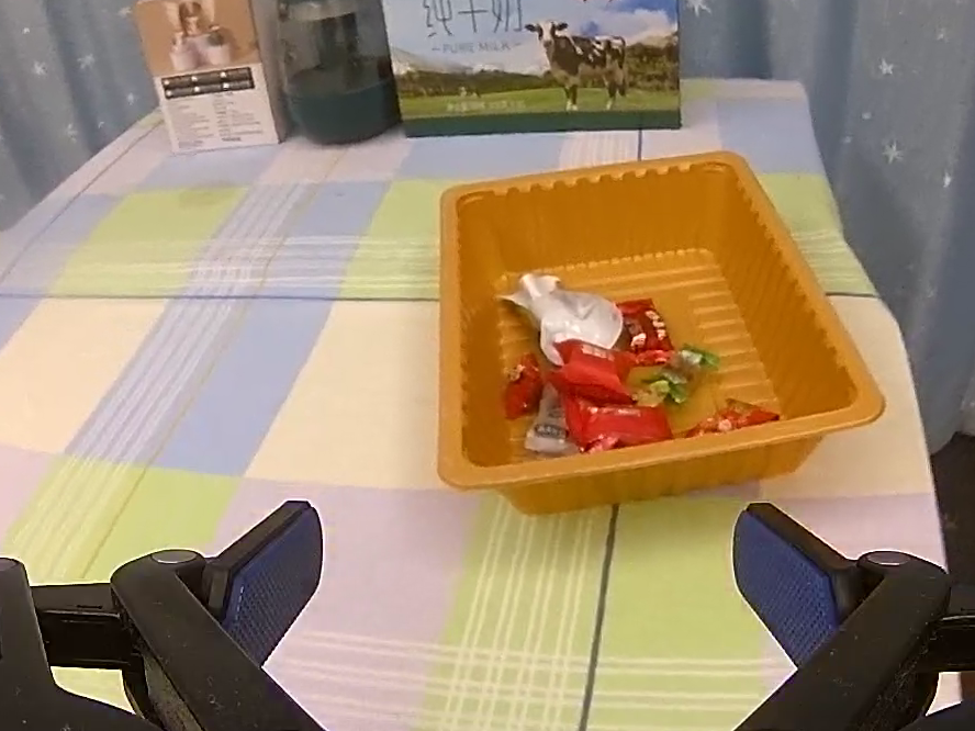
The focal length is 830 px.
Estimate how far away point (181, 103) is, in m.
0.822
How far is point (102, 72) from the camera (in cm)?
108.4
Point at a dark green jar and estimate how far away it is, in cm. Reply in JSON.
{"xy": [334, 54], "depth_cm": 78.1}
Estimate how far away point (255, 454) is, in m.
0.488
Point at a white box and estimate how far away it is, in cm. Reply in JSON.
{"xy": [215, 60], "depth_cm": 79.0}
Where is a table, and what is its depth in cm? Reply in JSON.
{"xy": [200, 351], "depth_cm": 57.3}
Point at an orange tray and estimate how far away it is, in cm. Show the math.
Position in the image: (794, 283)
Endpoints: (438, 359), (828, 303)
Apparent size = √((828 - 438)² + (359 - 303)²) = 394 px
True size ≈ 21.9 cm
Depth = focal length × true size / apparent size = 830 × 21.9 / 394 = 46.1 cm
